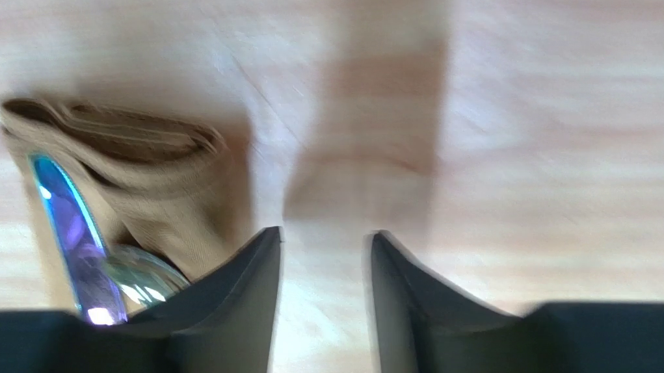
[INFO] farther of the point at column 64, row 274 and the point at column 385, row 360: the point at column 64, row 274
[INFO] Euclidean distance the point at column 385, row 360 to the point at column 64, row 274: 5.9 inches
[INFO] 3D distance between the point at column 609, row 333 and the point at column 641, row 26: 4.6 inches
[INFO] Euclidean the point at column 391, row 303–the point at column 527, row 81: 3.1 inches
[INFO] the point at column 641, row 26 vs the point at column 169, row 286 closest: the point at column 641, row 26
[INFO] farther from camera (the point at column 391, row 303 vs the point at column 609, row 333): the point at column 391, row 303
